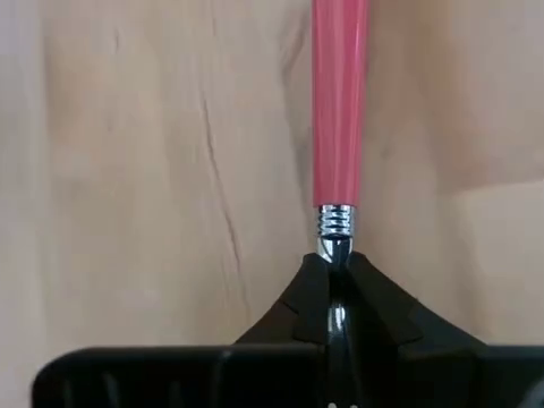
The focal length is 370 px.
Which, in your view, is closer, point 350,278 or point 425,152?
point 350,278

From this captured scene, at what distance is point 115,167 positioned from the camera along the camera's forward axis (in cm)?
13.8

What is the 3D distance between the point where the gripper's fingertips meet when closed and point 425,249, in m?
0.030

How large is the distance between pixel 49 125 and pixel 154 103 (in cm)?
4.2

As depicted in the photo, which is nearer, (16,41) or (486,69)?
(486,69)

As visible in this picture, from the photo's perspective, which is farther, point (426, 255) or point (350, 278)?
point (426, 255)

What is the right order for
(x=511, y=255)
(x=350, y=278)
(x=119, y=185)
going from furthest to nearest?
(x=119, y=185), (x=511, y=255), (x=350, y=278)

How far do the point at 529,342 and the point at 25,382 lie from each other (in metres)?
0.166

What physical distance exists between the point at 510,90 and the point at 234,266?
110mm

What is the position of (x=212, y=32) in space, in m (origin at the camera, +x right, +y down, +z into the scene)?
(-0.022, -0.064, 0.138)

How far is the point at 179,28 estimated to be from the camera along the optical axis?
14.1 cm

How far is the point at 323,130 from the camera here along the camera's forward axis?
10.7cm

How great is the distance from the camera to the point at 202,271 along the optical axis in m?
0.126

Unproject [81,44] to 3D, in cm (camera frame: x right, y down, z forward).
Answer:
(-7.3, -6.1, 14.8)

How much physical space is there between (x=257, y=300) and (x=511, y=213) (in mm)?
86

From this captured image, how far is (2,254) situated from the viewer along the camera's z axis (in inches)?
5.54

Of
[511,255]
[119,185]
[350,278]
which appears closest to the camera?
[350,278]

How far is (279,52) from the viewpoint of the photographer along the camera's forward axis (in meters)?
0.132

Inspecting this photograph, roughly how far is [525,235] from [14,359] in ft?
0.578

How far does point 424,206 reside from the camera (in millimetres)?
116

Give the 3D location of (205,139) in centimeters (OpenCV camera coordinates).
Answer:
(-2.3, -2.3, 13.3)

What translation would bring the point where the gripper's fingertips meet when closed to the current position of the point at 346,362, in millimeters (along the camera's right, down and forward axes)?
(-1, 21, -16)

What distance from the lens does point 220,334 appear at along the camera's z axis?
0.122m

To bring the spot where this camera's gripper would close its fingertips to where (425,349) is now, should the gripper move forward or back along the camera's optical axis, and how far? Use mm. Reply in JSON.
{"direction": "back", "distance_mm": 53}

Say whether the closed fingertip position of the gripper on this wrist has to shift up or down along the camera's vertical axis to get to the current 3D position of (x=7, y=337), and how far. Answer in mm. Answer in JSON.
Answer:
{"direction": "down", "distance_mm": 27}

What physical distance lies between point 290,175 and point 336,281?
4.3 cm

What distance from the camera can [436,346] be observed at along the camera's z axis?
56 millimetres
